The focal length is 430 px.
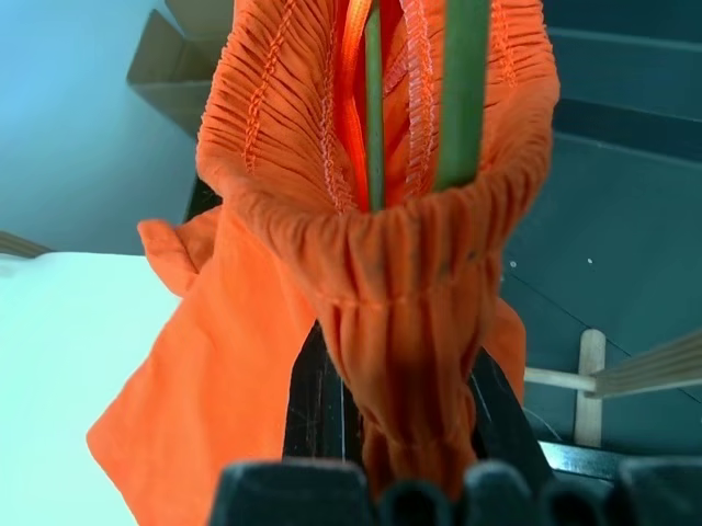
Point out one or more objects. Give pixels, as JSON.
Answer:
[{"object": "hanger", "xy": [373, 100]}]

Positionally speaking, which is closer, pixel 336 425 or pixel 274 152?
pixel 336 425

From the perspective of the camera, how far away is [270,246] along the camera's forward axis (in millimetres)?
73

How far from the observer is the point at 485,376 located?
2.85 inches

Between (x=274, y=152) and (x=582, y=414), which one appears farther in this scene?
(x=582, y=414)

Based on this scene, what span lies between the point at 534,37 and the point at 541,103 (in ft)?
0.065

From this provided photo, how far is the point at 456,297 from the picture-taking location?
0.223 ft

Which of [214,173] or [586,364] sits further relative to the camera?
[586,364]

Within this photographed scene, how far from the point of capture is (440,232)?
64 millimetres

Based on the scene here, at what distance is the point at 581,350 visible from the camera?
80.1 cm

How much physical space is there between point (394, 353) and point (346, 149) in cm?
7.4

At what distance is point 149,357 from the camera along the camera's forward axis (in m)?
0.206

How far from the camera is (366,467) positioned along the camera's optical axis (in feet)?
0.210

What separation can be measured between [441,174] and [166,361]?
0.560 ft

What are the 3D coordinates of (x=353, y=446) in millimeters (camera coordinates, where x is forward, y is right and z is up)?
(63, 1, -27)

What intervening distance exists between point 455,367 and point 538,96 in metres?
0.057

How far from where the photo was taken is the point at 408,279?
65 mm

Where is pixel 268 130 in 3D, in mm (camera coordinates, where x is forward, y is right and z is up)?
(108, -19, 33)
